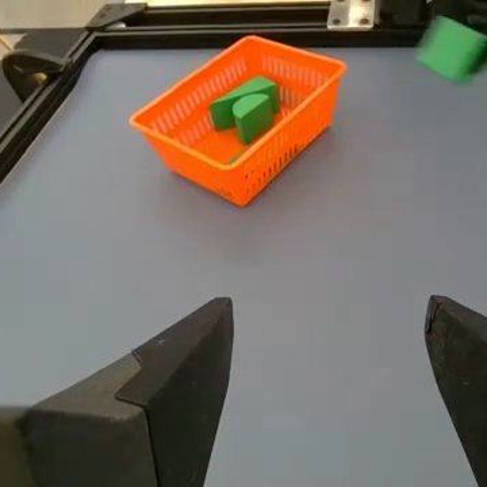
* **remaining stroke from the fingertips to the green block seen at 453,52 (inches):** 8
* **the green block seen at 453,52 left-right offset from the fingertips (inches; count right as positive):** 4
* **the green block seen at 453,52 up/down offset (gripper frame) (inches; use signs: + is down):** -3
